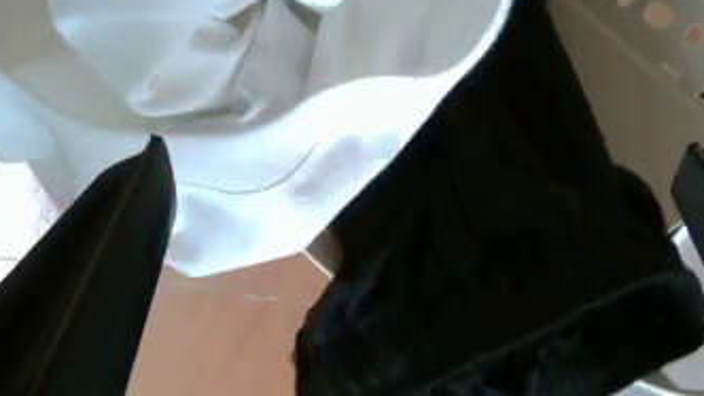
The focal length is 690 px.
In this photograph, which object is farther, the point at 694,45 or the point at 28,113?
the point at 694,45

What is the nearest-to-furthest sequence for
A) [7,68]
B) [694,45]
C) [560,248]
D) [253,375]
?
[7,68], [560,248], [694,45], [253,375]

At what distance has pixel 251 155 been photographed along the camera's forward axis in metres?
0.23

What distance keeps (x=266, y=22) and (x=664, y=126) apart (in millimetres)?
353

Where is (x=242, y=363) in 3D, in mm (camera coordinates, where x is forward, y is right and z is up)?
(816, -128, -194)

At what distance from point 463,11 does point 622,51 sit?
355 mm

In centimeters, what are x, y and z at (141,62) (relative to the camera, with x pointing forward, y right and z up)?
(20.5, -6.2, 4.0)

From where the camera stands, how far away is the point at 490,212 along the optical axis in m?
0.33

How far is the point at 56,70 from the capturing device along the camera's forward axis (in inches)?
8.63

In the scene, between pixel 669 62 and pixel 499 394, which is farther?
pixel 669 62

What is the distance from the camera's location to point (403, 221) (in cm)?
32.5

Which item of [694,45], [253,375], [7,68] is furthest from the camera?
[253,375]

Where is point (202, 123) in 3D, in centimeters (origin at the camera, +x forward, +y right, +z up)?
(22.6, -4.8, 2.4)

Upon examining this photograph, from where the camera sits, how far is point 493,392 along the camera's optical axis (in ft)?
1.22

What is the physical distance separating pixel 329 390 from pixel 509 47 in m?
0.21

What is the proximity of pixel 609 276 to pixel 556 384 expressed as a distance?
97 mm

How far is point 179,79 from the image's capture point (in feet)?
0.69

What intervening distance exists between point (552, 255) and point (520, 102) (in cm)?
9.3

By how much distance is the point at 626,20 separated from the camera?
0.52 meters

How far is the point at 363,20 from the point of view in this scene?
0.22 m

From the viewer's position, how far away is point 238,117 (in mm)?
227

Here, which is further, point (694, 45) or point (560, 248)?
point (694, 45)

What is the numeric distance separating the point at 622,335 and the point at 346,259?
0.563 feet
